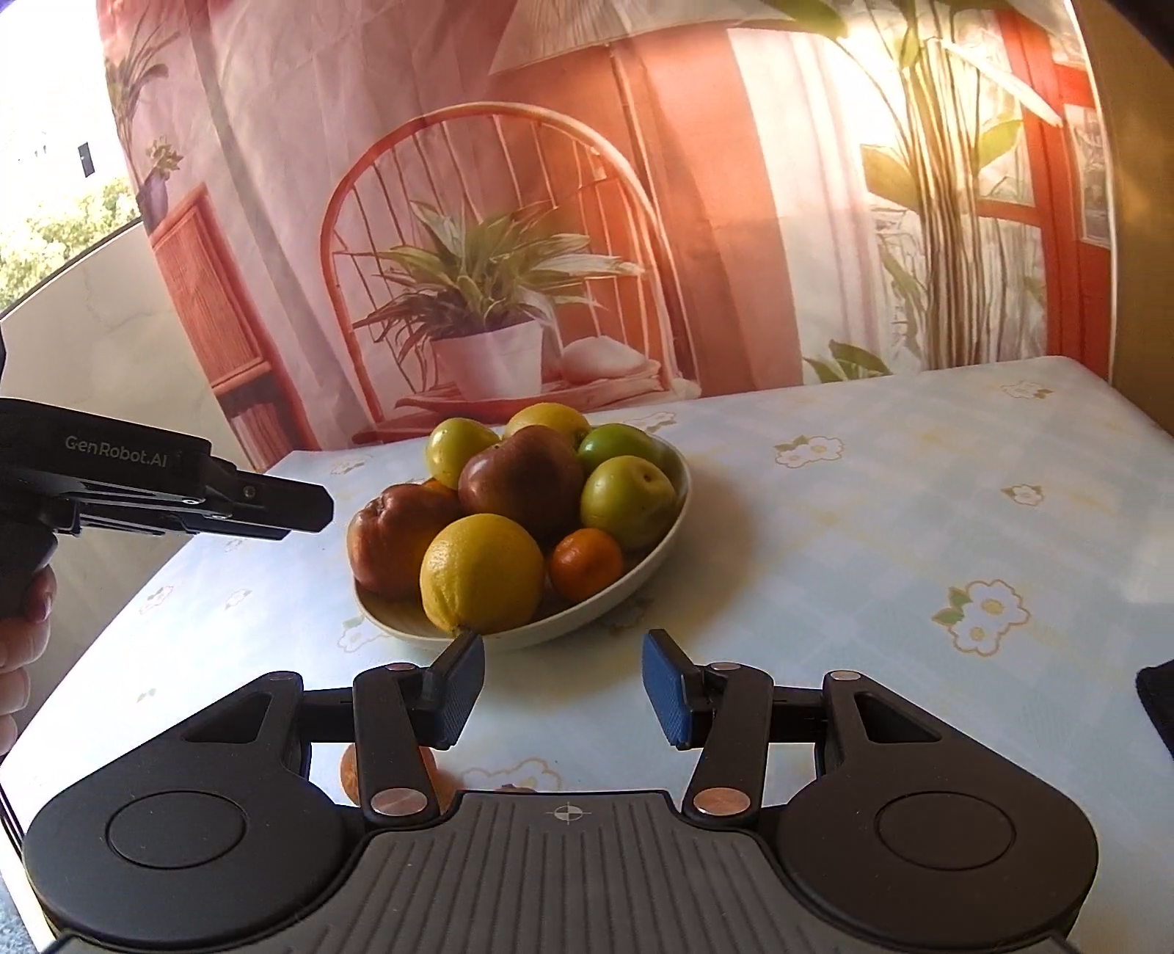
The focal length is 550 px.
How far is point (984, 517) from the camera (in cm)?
21.4
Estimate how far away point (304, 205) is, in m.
0.525
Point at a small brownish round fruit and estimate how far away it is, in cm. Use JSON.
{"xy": [585, 564], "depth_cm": 23.5}
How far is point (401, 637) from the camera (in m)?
0.238
